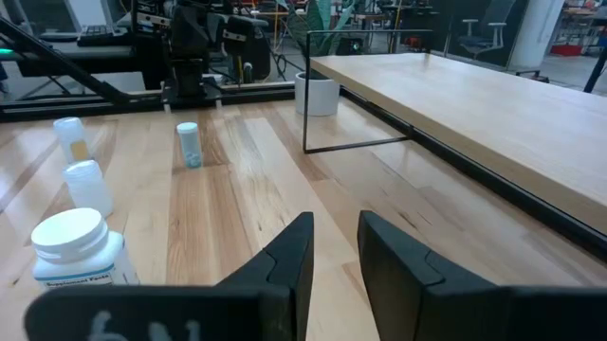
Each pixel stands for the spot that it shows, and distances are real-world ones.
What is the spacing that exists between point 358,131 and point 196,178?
31.0cm

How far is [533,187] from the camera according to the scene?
15.5cm

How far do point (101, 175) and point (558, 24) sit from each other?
4353 mm

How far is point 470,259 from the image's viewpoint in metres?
0.300

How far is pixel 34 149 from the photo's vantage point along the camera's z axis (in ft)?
1.582

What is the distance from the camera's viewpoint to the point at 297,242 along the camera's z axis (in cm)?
7.9

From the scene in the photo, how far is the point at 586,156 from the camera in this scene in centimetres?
16.8

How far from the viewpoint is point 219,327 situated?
0.035 metres

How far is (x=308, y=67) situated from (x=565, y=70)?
3787 mm

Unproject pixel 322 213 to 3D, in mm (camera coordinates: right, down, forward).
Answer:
(17, 46, 356)

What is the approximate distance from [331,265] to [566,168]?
19.3 cm

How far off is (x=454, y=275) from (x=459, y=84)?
11.36 inches

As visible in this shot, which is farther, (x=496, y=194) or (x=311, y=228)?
(x=496, y=194)

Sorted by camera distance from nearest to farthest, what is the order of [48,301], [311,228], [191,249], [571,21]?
[48,301] → [311,228] → [191,249] → [571,21]

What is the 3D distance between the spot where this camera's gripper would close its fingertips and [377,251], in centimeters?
2.7

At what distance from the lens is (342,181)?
0.420 metres

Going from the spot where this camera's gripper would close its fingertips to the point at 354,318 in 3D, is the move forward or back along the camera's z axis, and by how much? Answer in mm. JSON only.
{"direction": "forward", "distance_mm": 130}

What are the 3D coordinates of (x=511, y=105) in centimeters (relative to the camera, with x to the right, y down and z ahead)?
(16.4, -5.5, 24.7)

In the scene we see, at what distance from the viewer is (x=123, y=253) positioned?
22.7cm

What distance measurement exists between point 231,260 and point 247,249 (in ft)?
0.064

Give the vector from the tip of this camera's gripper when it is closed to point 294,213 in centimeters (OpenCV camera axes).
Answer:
(-2.7, 2.7, 24.5)

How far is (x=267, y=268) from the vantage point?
6.5cm

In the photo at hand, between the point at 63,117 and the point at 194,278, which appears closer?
the point at 194,278

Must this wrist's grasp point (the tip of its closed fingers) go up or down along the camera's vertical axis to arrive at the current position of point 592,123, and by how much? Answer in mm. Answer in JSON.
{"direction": "up", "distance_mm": 54}

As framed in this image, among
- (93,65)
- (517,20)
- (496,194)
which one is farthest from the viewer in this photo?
(517,20)

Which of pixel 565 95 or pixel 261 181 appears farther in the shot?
pixel 261 181

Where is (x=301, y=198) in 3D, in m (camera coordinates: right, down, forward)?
(-0.009, 0.031, 0.382)
